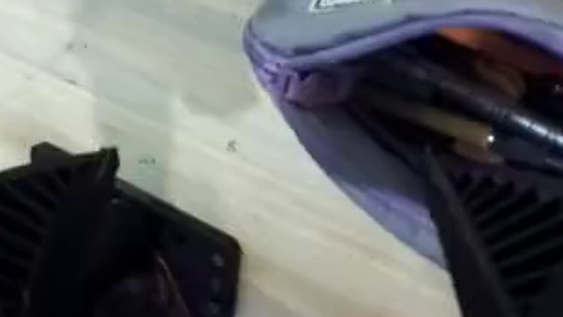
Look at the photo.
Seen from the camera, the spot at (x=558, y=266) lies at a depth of 12.9 cm.
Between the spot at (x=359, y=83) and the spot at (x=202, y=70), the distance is 14.3 cm.
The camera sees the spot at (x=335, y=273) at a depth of 41.7 cm.
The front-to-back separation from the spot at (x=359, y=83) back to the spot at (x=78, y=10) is 15.6 cm.
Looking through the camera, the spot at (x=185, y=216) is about 47.1 cm away.
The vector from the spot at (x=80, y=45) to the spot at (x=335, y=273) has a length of 23.8 cm.
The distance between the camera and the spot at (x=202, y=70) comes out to 41.8 cm.
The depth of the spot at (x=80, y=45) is 47.2 cm.
